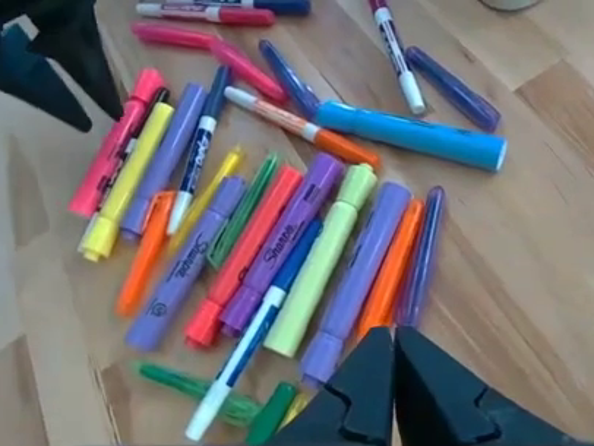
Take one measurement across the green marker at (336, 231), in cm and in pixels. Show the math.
True size: about 11.8 cm
Edges: (278, 351), (368, 166)
Size in the image = sqrt((368 - 278)^2 + (351 - 166)^2) = 206 px
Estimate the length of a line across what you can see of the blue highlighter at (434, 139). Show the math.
True size: about 12.0 cm
Edges: (317, 110), (503, 156)
Size in the image = sqrt((503 - 317)^2 + (156 - 110)^2) = 192 px
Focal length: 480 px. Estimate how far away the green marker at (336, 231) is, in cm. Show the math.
Depth = focal length * true size / size in the image = 480 * 11.8 / 206 = 27.5 cm
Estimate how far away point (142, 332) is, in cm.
27.7
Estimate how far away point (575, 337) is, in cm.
23.4
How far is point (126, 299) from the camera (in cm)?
29.7
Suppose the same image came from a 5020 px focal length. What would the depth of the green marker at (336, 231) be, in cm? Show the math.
Depth = focal length * true size / size in the image = 5020 * 11.8 / 206 = 287.6 cm
